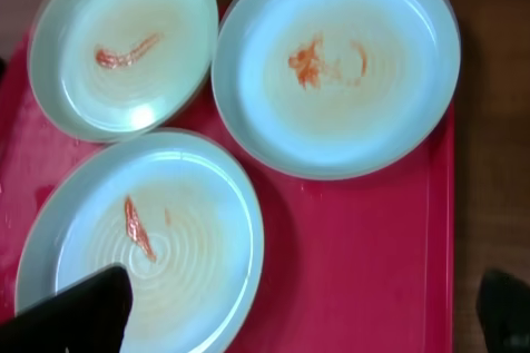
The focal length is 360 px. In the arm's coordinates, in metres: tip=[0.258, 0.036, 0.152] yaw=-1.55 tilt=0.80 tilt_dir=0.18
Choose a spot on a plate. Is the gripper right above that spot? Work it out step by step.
Plate: at (167, 170)
Going straight down, the gripper lands at: (341, 285)
Offset right in the picture ~ -0.133 m
Offset up in the picture ~ 0.082 m
Picture right, in the arm's axes = (cos(yaw), sin(yaw)) = (cos(-1.55), sin(-1.55)) = (0.021, -1.000)
Picture up, in the arm's axes = (-sin(yaw), cos(yaw)) = (1.000, 0.021)
Move = offset right * picture right + offset up * picture up = -0.133 * (0.021, -1.000) + 0.082 * (1.000, 0.021) = (0.079, 0.135) m
New position = tip + move = (0.258, 0.036) + (0.079, 0.135) = (0.337, 0.171) m
Length of the move = sqrt(0.079**2 + 0.135**2) = 0.156 m
Lined up (within 0.02 m)? 0.156 >= 0.02, so no
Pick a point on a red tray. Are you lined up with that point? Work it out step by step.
Red tray: at (355, 290)
Going straight down, the gripper lands at: (341, 285)
Offset right in the picture ~ 0.009 m
Offset up in the picture ~ -0.003 m
Picture right, in the arm's axes = (cos(yaw), sin(yaw)) = (cos(-1.55), sin(-1.55)) = (0.021, -1.000)
Picture up, in the arm's axes = (-sin(yaw), cos(yaw)) = (1.000, 0.021)
Move = offset right * picture right + offset up * picture up = 0.009 * (0.021, -1.000) + (-0.003) * (1.000, 0.021) = (-0.003, -0.009) m
New position = tip + move = (0.258, 0.036) + (-0.003, -0.009) = (0.255, 0.027) m
Length of the move = sqrt((-0.003)**2 + (-0.009)**2) = 0.009 m
Lined up (within 0.02 m)? 0.009 < 0.02, so yes
